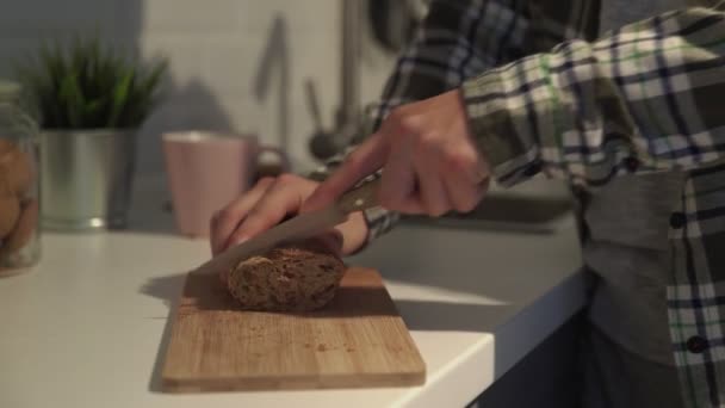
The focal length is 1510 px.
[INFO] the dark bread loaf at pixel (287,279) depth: 4 ft
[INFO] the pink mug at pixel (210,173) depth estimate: 6 ft
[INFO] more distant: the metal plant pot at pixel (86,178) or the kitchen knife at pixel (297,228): the metal plant pot
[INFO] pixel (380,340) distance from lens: 4 ft
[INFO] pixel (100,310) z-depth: 4 ft
